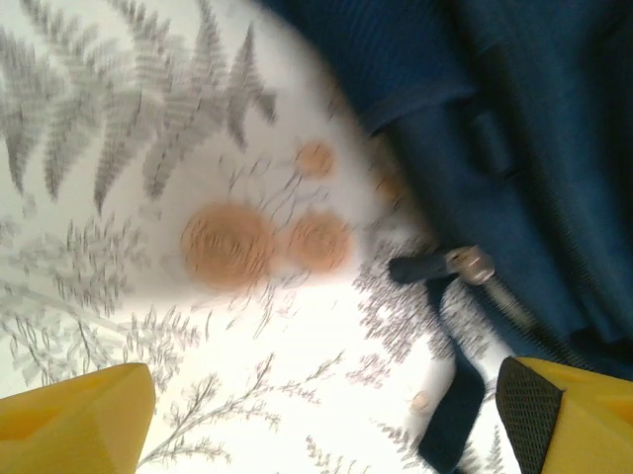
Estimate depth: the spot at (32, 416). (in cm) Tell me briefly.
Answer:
7.1 centimeters or so.
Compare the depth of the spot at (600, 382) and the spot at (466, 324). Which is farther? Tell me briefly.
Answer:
Probably the spot at (466, 324).
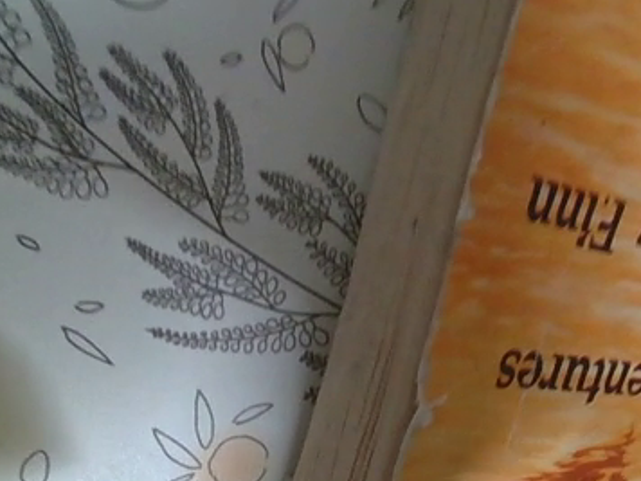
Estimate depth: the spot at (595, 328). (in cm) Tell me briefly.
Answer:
10.7 centimeters or so.
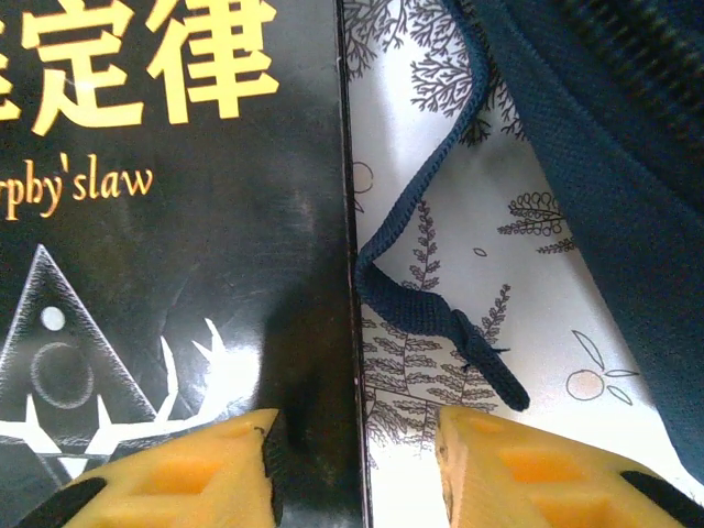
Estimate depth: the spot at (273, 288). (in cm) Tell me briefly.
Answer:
9.3 centimeters or so.
